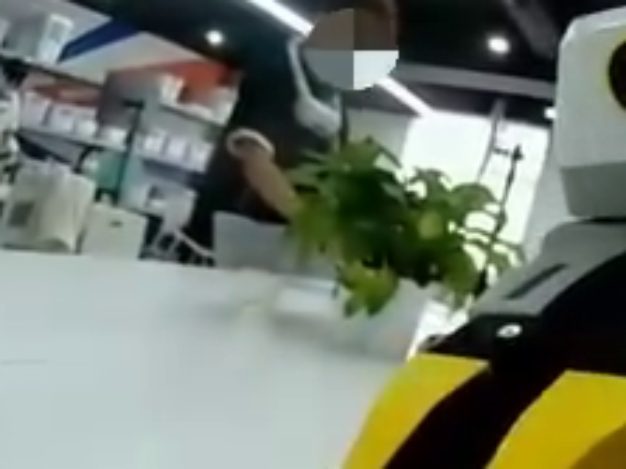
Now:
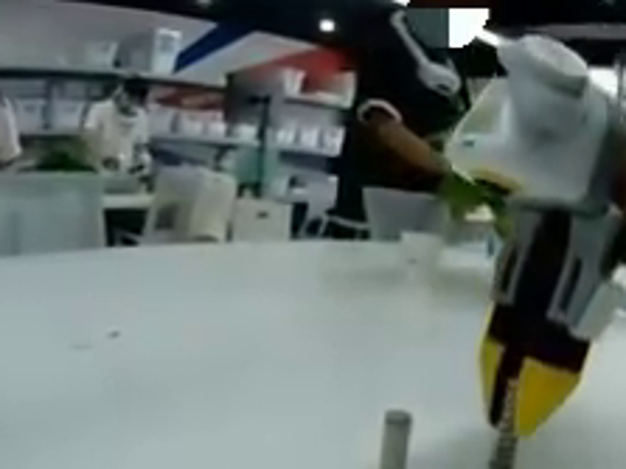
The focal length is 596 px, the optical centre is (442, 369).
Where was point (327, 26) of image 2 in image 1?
[214, 38]
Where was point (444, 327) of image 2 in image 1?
[278, 377]
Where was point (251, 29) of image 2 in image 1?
[140, 29]
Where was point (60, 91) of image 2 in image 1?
out of view
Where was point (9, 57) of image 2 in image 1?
out of view
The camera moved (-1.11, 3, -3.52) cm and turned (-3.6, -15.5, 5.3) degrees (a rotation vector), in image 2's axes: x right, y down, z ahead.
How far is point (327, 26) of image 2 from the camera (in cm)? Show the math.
In image 1: (214, 38)
Lens distortion: too large to triangulate
Depth by eye ≈ 452.7 cm
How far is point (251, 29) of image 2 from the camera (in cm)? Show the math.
In image 1: (140, 29)
Lens distortion: too large to triangulate
Depth by eye ≈ 417.1 cm
